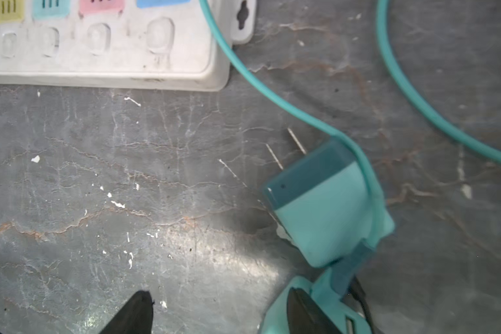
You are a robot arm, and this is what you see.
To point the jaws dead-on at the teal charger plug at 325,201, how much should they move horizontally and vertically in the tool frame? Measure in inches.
1.9 inches to the right / 1.3 inches up
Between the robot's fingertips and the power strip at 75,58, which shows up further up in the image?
the power strip at 75,58
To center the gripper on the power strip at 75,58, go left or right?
left
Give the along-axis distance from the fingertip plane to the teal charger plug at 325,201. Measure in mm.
20 millimeters
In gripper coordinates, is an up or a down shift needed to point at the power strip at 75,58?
up
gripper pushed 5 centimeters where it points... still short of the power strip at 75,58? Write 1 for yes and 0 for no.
1
